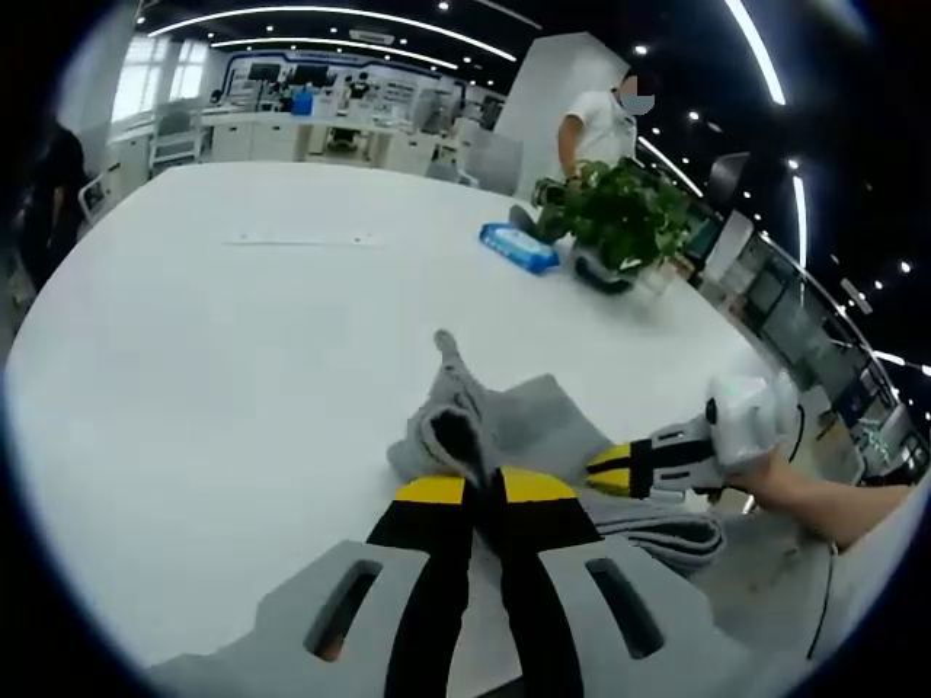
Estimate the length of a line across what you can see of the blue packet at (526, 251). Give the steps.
Real size ≈ 18.0 cm
Edges: (483, 227), (555, 268)
Size in pixels = √((555 − 483)² + (268 − 227)²) = 83 px
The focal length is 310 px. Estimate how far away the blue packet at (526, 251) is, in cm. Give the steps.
Distance from the camera = focal length × real size ÷ size in pixels = 310 × 18.0 ÷ 83 = 67.2 cm
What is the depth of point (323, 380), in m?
0.258
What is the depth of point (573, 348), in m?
0.452
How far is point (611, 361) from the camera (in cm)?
46.4
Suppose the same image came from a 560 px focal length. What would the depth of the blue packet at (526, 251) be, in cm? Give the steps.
Distance from the camera = focal length × real size ÷ size in pixels = 560 × 18.0 ÷ 83 = 121.4 cm
